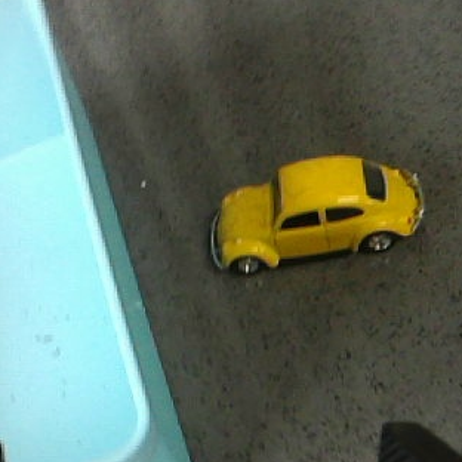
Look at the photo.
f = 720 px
<question>Along its longest axis, how long is the yellow beetle? I need it in mm. Number only.</question>
<answer>112</answer>
<question>Compared to 30mm, is the yellow beetle wider?</question>
<answer>Yes.</answer>
<question>Could you estimate how far the yellow beetle is from the camera? I need it in mm. Number only.</question>
<answer>364</answer>
